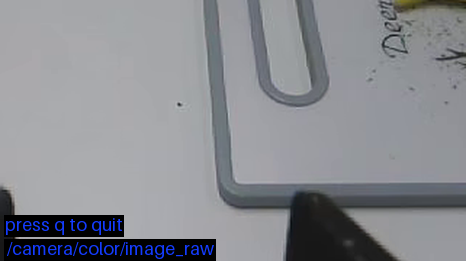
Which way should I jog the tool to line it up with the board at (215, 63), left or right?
Right.

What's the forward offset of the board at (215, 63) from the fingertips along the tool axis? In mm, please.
Approximately 297 millimeters.

